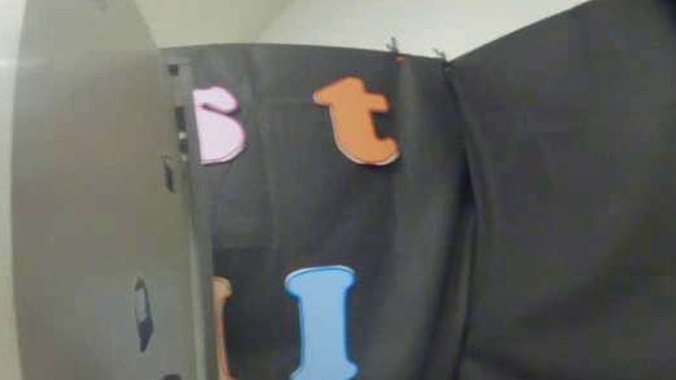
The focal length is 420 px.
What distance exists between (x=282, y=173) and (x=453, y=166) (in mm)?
415

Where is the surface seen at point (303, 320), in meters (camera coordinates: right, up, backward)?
(-0.064, -0.305, -0.833)

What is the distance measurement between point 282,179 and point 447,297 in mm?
470

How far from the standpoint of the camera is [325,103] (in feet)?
3.29

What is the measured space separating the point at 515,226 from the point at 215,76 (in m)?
0.77

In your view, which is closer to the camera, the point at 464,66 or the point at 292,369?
the point at 292,369

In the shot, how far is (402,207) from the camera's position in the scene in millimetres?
967

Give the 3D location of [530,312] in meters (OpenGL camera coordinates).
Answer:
(0.426, -0.243, -0.798)

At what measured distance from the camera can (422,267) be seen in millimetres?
913

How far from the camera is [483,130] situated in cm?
101.5

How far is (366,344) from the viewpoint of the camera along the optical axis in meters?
0.85

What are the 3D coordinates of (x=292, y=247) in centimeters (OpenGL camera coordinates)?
(-9.6, -13.7, -87.2)

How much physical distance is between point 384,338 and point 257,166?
1.639 feet

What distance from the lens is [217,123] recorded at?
0.91m

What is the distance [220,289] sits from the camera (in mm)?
804

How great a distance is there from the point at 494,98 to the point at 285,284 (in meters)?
0.74

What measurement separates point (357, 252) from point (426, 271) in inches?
6.29

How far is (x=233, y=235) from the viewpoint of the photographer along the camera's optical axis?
0.85m

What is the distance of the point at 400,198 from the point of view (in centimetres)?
97.4
